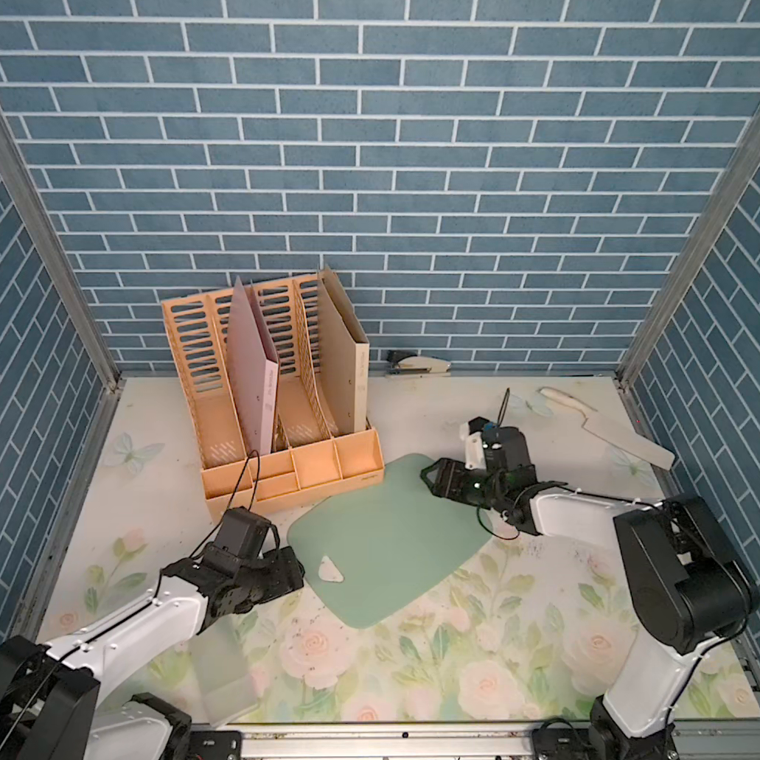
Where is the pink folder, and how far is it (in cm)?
(251, 353), 89.3 cm
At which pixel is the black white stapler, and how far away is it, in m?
(426, 366), 1.248 m
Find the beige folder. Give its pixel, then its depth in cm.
(344, 379), 94.6 cm
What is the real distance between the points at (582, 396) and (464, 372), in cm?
26.4
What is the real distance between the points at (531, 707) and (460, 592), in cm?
19.4
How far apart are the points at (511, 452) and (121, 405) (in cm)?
83.4
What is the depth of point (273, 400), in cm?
88.1
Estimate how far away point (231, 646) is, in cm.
85.4
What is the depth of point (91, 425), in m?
1.199
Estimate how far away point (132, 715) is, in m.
0.610
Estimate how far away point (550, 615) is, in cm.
89.0
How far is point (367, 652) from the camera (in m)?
0.850
